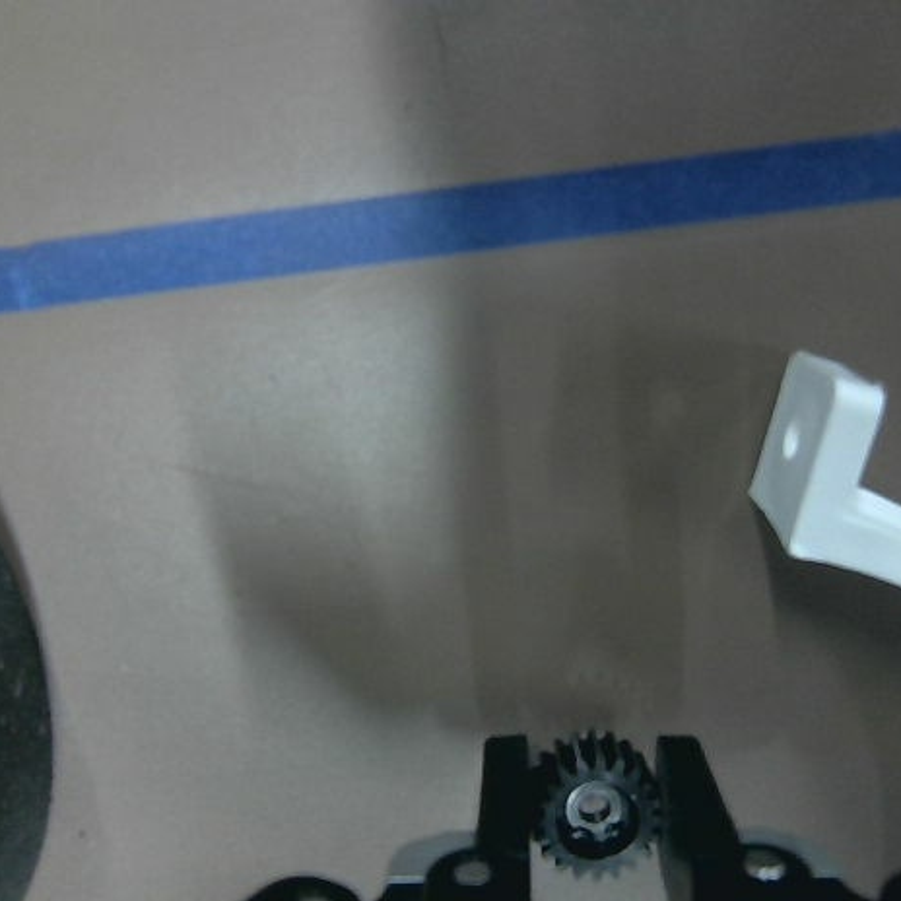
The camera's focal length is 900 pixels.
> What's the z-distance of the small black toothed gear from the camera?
14.3 cm
